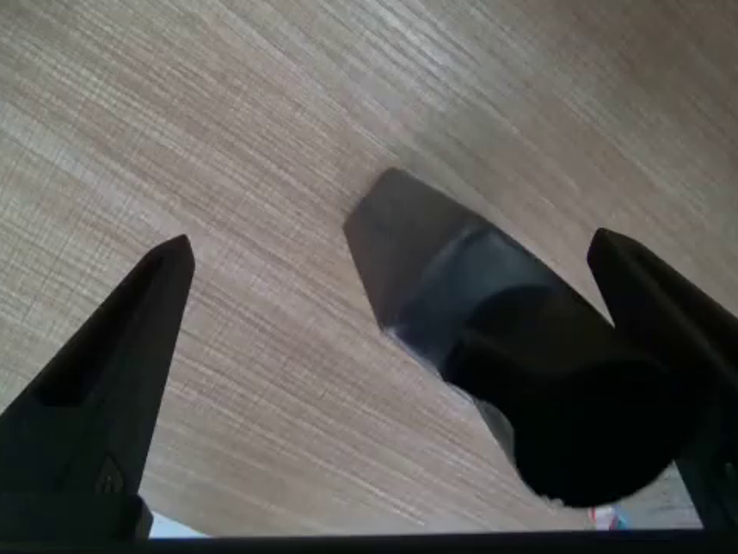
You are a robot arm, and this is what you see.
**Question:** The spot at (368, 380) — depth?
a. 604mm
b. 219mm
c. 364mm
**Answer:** b

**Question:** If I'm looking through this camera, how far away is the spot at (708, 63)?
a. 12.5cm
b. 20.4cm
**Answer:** b

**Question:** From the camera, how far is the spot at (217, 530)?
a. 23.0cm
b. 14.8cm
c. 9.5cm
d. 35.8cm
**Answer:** a

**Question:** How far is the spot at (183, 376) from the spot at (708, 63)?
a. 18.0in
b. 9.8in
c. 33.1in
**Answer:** b

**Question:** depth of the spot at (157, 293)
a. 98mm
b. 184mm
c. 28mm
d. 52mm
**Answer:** a

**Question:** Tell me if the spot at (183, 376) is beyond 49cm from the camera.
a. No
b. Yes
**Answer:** a

